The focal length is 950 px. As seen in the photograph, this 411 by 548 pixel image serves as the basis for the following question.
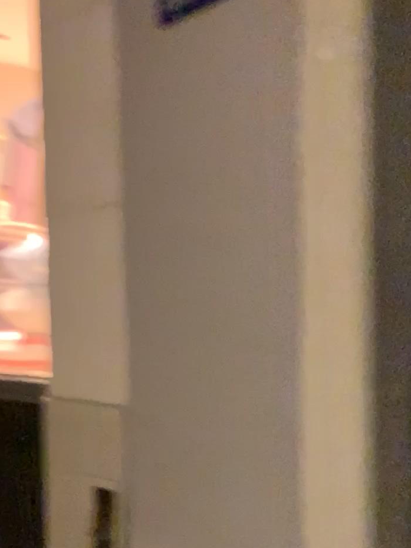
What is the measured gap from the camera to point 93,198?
99.4 inches

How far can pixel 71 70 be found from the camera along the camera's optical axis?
8.41 feet

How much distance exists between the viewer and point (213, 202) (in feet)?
7.23

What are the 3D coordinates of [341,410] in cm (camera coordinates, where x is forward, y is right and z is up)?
(191, 28, -28)

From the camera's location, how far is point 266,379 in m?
2.04

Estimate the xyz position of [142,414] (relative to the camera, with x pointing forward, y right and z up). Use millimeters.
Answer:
(2387, -160, -358)

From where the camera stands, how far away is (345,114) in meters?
1.89

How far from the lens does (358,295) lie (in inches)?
74.7

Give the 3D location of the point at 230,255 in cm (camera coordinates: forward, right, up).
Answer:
(213, 6, 4)

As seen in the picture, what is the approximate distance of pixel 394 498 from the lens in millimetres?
1829

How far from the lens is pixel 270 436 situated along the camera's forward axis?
79.9 inches

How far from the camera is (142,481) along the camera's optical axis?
7.91 feet
